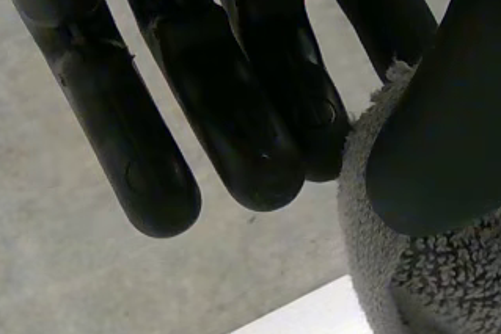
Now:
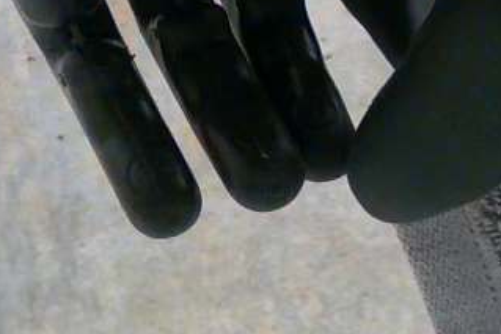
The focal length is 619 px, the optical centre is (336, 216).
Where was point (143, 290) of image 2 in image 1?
out of view
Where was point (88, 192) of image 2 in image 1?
out of view
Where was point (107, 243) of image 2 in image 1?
out of view
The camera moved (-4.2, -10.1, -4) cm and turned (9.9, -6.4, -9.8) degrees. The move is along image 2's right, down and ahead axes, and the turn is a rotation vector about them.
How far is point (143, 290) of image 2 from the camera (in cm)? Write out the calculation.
Match in image 1: out of view, so can't triangulate
Depth by eye ≈ 68.1 cm
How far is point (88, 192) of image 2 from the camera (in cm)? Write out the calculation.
Match in image 1: out of view, so can't triangulate
Depth by eye ≈ 68.2 cm
